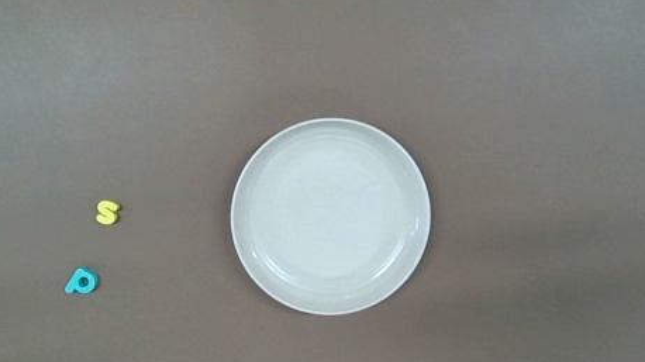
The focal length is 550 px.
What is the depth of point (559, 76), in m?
0.544
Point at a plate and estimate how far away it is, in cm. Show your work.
Location: (330, 203)
Edge pixels: (231, 216), (430, 216)
Size in the image = 430 - 231 = 199 px
True size ≈ 19.8 cm
Distance = focal length * true size / size in the image = 550 * 19.8 / 199 = 54.7 cm
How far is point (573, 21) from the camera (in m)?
0.535
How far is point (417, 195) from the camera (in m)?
0.547
